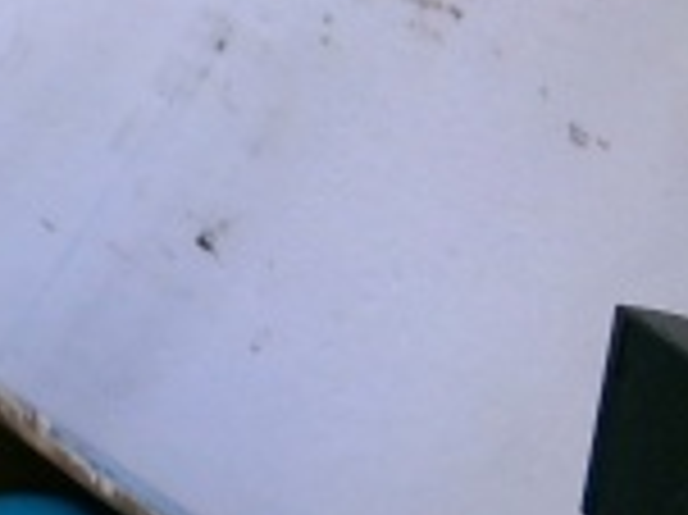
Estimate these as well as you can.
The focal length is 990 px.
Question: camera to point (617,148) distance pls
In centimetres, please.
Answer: It's about 39.7 cm away.

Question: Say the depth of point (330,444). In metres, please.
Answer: It's about 0.353 m away.

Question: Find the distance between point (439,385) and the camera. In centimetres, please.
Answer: Point (439,385) sits about 36.5 cm away.

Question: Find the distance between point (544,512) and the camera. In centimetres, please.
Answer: It's 36.2 cm away.

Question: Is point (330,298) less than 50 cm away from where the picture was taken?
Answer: yes

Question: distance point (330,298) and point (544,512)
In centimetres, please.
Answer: Estimated: 10.7 cm.

